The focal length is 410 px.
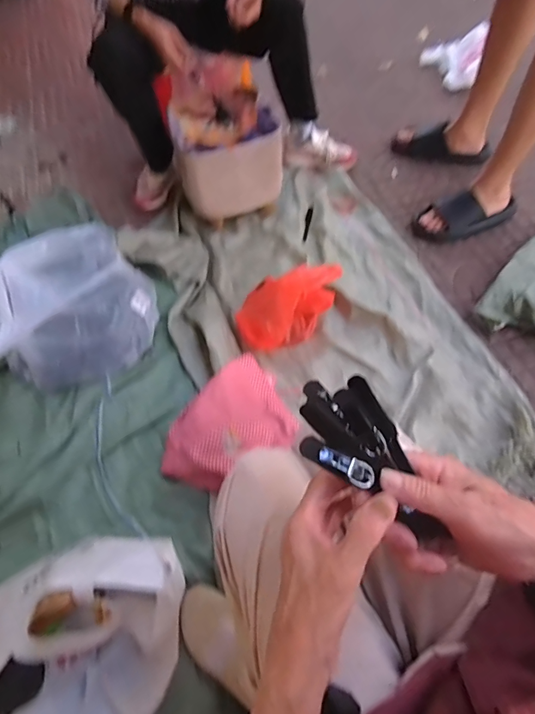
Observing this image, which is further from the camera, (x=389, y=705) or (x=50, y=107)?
(x=50, y=107)

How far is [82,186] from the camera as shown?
129.3 centimetres

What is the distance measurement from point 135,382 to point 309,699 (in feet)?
2.48

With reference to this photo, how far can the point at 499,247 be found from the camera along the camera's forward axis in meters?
1.05

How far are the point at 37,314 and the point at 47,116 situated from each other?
37.77 inches

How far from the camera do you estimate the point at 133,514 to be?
30.89 inches

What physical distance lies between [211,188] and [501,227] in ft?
2.50

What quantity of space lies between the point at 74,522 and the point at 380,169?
1.21 m

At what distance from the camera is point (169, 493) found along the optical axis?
80.1 cm

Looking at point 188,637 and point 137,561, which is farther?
point 188,637

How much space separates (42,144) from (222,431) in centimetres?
121.5

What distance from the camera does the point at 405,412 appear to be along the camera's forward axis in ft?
2.76

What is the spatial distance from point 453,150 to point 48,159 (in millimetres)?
1251

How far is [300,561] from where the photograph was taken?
28.8 centimetres

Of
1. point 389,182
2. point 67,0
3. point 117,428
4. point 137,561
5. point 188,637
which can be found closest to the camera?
point 137,561

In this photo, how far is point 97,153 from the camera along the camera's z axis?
132.4cm

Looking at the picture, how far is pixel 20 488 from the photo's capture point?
83.0cm

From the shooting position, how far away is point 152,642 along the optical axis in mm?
609

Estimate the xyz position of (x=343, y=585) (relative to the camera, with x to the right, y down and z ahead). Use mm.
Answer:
(48, 145, 261)

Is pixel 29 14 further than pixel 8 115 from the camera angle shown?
Yes

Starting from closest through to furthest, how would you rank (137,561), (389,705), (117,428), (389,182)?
(389,705)
(137,561)
(117,428)
(389,182)

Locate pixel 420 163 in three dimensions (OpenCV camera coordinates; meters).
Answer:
(0.455, -0.577, 1.224)

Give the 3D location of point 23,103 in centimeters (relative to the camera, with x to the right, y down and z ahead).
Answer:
(-89.3, -92.9, 150.7)
